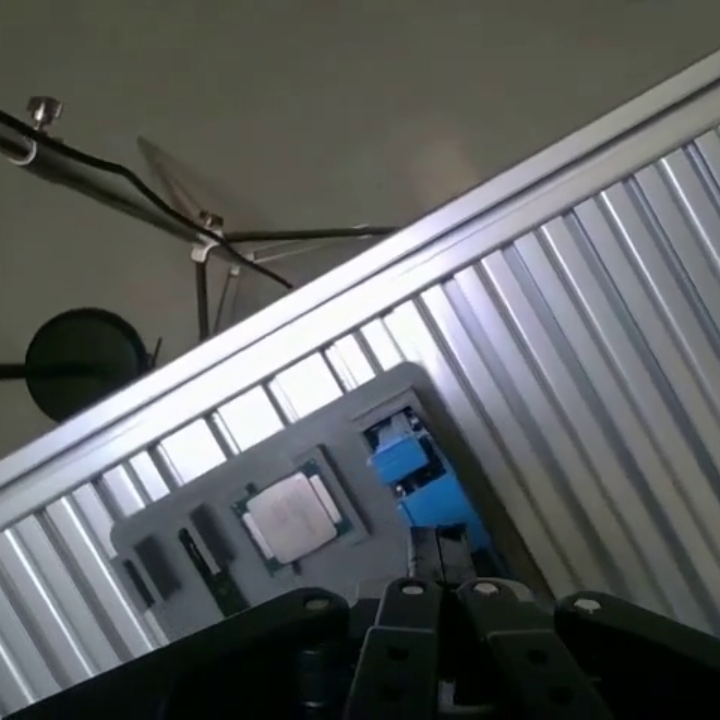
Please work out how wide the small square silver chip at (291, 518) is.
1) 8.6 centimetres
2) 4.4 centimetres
2
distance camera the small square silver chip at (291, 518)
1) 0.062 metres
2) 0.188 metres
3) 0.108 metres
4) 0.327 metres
4
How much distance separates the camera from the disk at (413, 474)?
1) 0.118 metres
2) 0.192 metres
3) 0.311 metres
2
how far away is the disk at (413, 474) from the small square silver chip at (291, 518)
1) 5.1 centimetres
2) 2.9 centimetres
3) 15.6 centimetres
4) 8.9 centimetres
3
